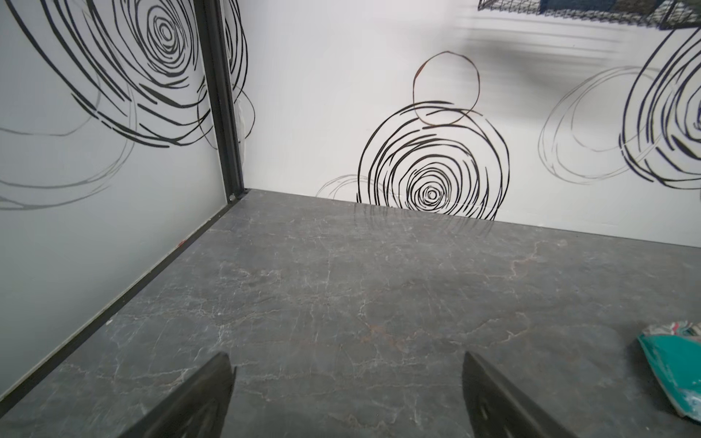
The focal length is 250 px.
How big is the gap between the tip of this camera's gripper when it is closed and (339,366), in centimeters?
14.4

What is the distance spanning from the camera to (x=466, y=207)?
537mm

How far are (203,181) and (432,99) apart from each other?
452mm

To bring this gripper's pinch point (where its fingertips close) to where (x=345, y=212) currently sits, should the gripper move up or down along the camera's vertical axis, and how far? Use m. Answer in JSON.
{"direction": "up", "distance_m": 0.066}

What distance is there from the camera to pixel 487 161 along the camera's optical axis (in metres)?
0.50

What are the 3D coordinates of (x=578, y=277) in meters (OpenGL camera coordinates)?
(0.341, -0.077, -0.362)

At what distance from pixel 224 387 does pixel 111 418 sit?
170mm

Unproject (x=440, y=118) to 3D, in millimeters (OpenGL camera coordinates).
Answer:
(179, 187, -474)

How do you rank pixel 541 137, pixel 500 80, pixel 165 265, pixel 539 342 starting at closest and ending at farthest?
pixel 539 342, pixel 165 265, pixel 500 80, pixel 541 137

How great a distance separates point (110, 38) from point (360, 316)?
1.328 feet

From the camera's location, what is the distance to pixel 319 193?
21.80 inches

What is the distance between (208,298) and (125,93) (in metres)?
0.26

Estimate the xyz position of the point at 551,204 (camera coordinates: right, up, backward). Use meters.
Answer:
(0.426, 0.033, -0.513)

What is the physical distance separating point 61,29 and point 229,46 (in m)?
0.26

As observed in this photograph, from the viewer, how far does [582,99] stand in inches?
17.09

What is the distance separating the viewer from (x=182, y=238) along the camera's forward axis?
417 millimetres

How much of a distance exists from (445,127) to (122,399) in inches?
21.80

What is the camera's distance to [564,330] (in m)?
0.28

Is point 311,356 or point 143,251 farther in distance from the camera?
point 143,251

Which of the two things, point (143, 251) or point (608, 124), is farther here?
point (608, 124)

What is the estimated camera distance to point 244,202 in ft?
1.49

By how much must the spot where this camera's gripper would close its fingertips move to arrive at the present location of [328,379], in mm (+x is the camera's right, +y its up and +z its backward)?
(-17, -76, -115)

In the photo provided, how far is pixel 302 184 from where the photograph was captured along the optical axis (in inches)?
21.63

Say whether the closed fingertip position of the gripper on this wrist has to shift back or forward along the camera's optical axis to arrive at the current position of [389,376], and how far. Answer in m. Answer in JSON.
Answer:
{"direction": "forward", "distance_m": 0.122}

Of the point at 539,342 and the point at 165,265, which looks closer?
the point at 539,342

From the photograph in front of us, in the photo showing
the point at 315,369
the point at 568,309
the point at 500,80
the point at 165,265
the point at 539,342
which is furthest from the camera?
the point at 500,80

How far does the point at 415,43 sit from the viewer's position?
1.394 feet
